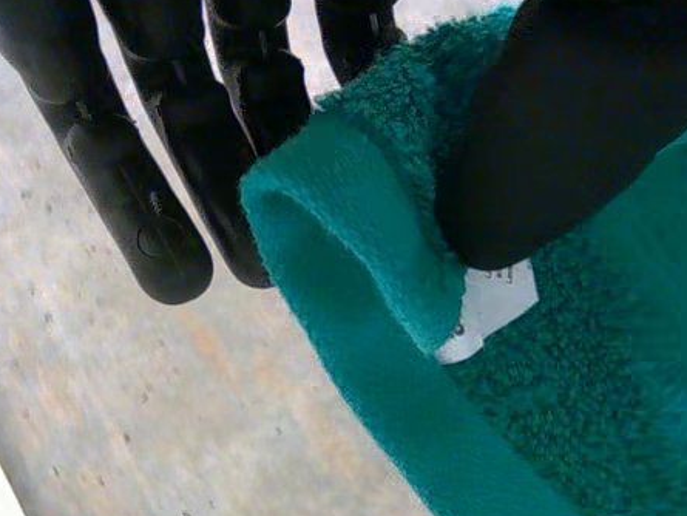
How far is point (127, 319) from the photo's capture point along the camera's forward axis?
1.936 ft

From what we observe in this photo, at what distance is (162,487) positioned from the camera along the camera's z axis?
532 mm

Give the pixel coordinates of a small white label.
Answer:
[491,309]

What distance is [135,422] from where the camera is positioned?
0.555 m

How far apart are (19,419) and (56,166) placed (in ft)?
0.885

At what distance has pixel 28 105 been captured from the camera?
68.8 cm

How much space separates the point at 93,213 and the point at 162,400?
8.47 inches

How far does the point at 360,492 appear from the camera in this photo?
515 millimetres

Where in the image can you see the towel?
(584, 425)

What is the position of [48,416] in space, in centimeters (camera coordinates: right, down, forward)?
(-28.1, 15.1, 56.5)

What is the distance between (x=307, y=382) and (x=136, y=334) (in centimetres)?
17.6

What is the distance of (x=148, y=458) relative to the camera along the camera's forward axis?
542mm

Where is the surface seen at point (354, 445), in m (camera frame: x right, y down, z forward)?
(0.010, 0.166, 0.529)

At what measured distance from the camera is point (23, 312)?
0.603 m

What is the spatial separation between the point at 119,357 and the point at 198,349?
0.079 m

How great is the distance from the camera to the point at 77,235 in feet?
2.055
